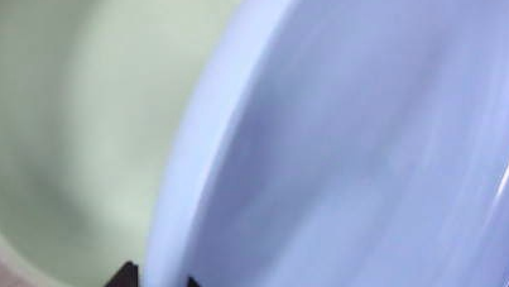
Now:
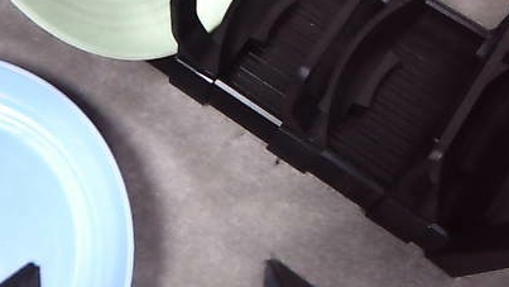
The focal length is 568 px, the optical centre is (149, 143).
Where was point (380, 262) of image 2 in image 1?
out of view
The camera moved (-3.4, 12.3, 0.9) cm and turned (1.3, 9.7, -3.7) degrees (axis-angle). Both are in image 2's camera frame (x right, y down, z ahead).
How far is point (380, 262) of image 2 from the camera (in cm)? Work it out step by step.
Match in image 1: out of view, so can't triangulate
Estimated depth ≈ 27.8 cm
